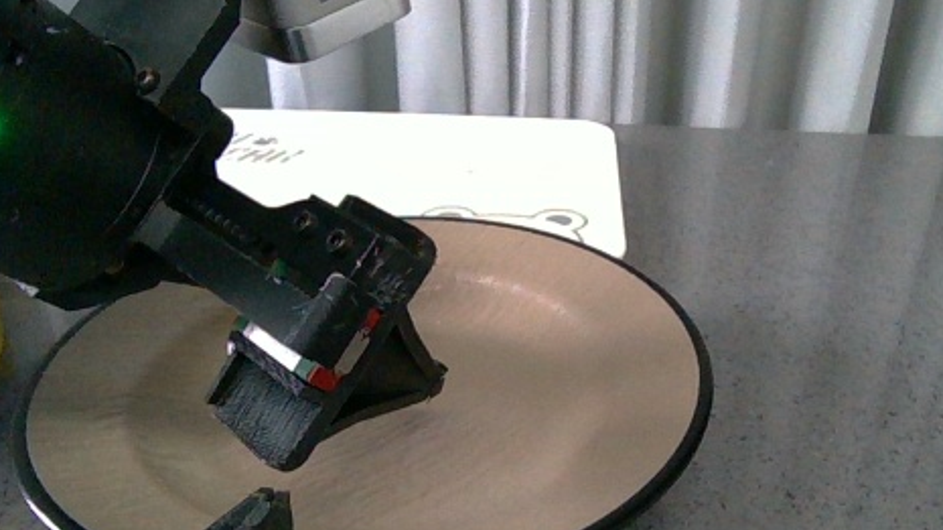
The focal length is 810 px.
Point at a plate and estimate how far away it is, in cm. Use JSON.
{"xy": [566, 419], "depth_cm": 28.3}
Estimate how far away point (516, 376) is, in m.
0.310
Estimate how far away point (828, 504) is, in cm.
28.6
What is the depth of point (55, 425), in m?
0.239
